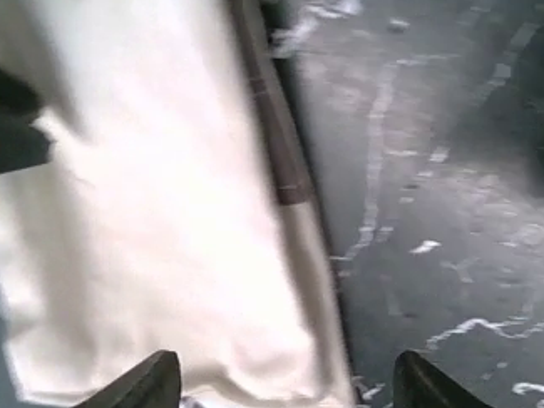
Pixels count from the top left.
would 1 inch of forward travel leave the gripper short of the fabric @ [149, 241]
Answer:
yes
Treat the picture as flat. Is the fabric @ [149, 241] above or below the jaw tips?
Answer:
above
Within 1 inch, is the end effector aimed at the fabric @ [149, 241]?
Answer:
no
